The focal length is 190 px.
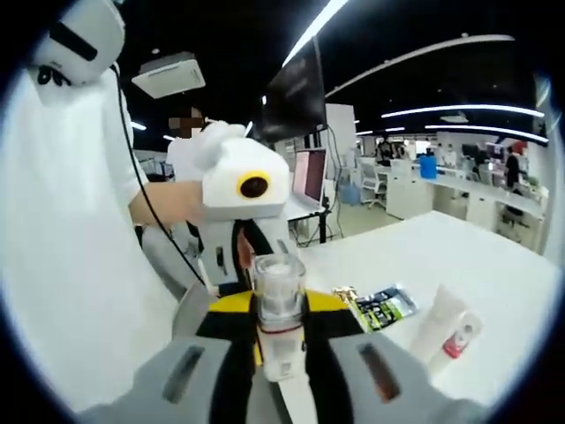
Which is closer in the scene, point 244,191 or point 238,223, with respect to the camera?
point 244,191

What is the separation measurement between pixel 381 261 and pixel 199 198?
58.5 centimetres

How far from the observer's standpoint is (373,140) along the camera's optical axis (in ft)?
15.161

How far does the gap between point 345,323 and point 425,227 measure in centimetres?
94.0

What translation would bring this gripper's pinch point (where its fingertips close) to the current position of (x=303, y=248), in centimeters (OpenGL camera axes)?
(7.6, -9.3, -58.7)

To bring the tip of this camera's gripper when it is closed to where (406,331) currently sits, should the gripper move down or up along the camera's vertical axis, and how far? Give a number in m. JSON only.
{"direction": "down", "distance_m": 0.204}

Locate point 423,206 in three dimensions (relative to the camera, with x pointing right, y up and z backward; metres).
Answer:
(2.053, 0.066, -2.095)

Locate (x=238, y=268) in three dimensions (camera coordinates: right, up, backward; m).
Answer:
(-0.034, -0.045, -0.140)

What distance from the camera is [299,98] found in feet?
1.852

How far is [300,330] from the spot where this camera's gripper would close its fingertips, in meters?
0.040

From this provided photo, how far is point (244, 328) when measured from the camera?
71mm

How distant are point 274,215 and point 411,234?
78.1 centimetres

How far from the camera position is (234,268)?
0.456 ft

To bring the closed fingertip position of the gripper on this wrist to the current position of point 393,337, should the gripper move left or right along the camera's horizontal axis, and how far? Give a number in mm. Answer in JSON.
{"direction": "right", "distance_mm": 221}

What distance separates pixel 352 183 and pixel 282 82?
11.028 ft

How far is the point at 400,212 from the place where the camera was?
2.554m

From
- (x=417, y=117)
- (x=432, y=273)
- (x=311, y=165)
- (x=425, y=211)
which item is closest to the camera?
(x=432, y=273)

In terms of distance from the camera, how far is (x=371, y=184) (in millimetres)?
3214

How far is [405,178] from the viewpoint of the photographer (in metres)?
2.347

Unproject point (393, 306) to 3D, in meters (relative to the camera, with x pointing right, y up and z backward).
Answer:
(0.274, -0.232, -0.346)

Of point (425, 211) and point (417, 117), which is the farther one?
point (417, 117)

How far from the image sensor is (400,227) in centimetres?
77.0

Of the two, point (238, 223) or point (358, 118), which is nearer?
point (238, 223)

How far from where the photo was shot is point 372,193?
329.2cm

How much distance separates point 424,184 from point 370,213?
117.6 centimetres

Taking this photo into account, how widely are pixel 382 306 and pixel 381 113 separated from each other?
5418 millimetres

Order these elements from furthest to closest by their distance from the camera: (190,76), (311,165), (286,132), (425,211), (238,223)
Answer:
(425,211), (190,76), (311,165), (286,132), (238,223)
